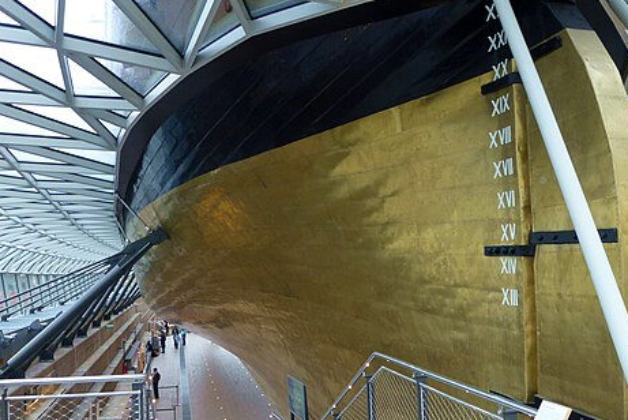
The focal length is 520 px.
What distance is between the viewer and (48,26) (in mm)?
7155

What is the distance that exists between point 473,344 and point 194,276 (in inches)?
341

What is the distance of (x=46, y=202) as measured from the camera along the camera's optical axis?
2286cm

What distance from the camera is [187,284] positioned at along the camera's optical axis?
13429mm

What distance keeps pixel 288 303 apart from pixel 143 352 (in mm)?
37301

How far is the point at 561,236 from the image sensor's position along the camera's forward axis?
4063mm

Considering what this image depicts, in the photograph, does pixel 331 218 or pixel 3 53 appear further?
pixel 3 53

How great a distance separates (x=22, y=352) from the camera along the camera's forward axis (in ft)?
29.7

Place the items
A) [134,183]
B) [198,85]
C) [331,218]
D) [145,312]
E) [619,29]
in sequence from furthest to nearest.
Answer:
1. [145,312]
2. [134,183]
3. [198,85]
4. [331,218]
5. [619,29]

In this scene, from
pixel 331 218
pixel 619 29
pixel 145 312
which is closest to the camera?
pixel 619 29

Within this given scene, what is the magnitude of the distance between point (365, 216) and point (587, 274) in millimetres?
2545

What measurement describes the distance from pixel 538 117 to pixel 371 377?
3.16 m

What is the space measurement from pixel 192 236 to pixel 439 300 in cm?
672

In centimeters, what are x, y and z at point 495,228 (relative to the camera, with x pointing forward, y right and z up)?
(454, 155, -16)

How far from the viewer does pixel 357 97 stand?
585 centimetres

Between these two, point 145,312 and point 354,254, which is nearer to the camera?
point 354,254

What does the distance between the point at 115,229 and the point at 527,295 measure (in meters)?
33.5

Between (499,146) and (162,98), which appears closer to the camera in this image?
(499,146)

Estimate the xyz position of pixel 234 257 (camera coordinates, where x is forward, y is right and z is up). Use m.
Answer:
(9.43, -1.44, -0.85)

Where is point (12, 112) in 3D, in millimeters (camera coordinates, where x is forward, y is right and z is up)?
(10912, -6451, 2088)

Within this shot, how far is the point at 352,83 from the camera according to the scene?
5.86 metres

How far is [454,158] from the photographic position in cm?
484

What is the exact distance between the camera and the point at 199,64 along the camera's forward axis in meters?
6.93
